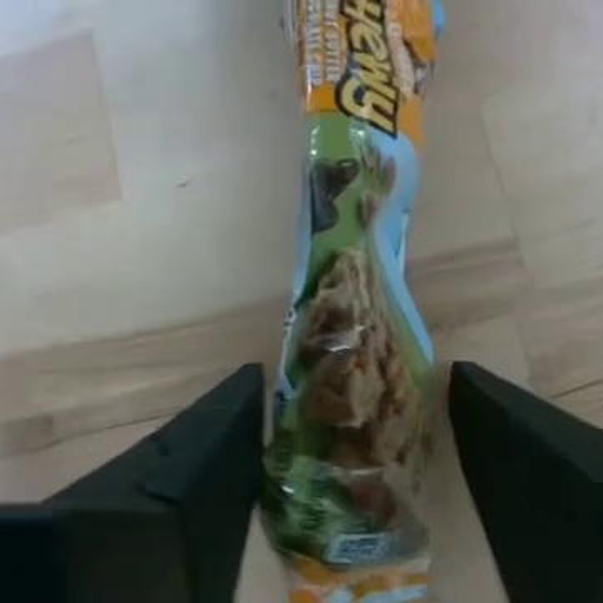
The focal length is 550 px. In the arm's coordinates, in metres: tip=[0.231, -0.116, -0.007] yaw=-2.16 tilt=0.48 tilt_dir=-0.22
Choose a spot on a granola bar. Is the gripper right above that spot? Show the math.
Granola bar: at (350, 287)
Spot straight below the gripper: (372, 395)
Gap right in the image: about -0.001 m
Gap up in the image: about 0.020 m
Image right, in the arm's axes = (cos(yaw), sin(yaw)) = (cos(-2.16), sin(-2.16)) = (-0.556, -0.831)
Image up, in the arm's axes = (-sin(yaw), cos(yaw)) = (0.831, -0.556)
Move = gap right * image right + gap up * image up = -0.001 * (-0.556, -0.831) + 0.020 * (0.831, -0.556) = (0.017, -0.010) m
Target = tip + move = (0.231, -0.116) + (0.017, -0.010) = (0.248, -0.126) m
Distance to move = sqrt(0.017^2 + (-0.010)^2) = 0.01972 m
Lined up (within 0.02 m)? 0.01972 < 0.02, so yes
